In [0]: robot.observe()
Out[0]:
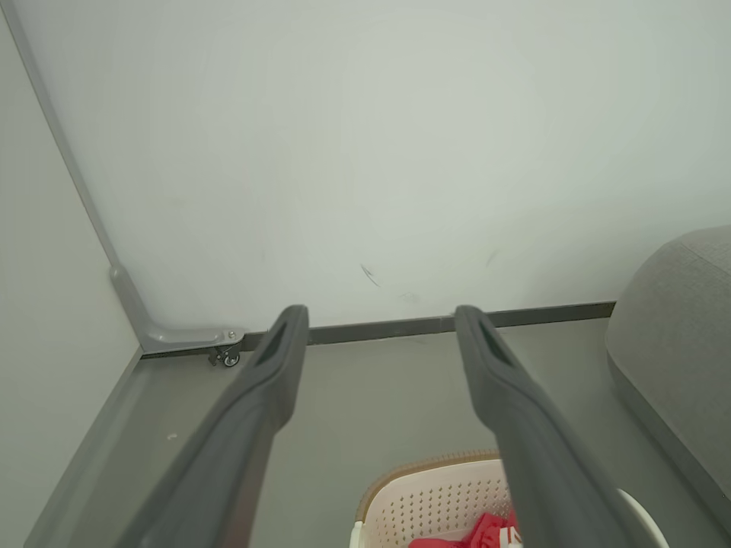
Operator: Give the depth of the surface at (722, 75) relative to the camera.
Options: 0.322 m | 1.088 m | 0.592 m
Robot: 0.592 m
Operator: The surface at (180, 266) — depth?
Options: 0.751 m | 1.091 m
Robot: 0.751 m
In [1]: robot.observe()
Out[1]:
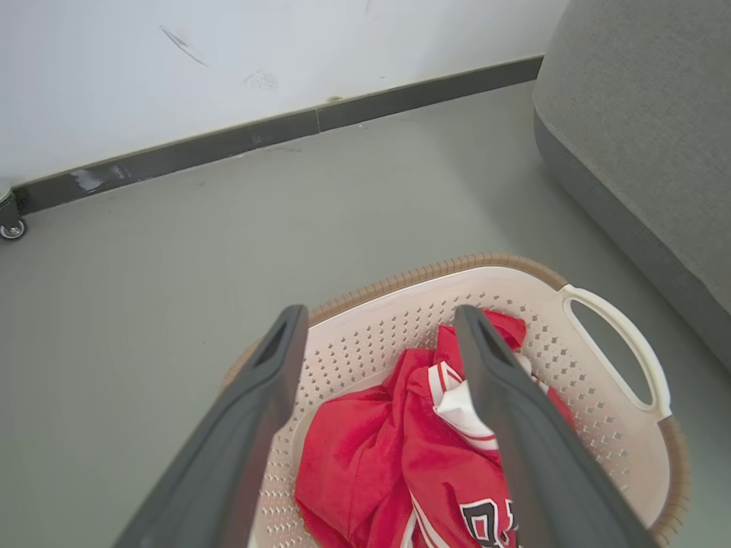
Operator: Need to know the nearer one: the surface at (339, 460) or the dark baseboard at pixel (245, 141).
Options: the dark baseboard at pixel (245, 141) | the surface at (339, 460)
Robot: the surface at (339, 460)
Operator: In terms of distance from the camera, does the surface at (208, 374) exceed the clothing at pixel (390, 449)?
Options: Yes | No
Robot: Yes
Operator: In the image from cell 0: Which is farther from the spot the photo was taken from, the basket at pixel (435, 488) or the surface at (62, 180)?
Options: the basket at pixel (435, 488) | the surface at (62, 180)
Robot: the surface at (62, 180)
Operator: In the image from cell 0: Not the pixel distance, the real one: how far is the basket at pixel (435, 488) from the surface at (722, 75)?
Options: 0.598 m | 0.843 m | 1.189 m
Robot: 0.843 m
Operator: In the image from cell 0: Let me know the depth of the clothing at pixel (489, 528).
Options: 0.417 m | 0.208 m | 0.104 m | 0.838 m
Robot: 0.417 m
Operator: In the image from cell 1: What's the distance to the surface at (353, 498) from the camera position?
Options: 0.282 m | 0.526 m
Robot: 0.282 m
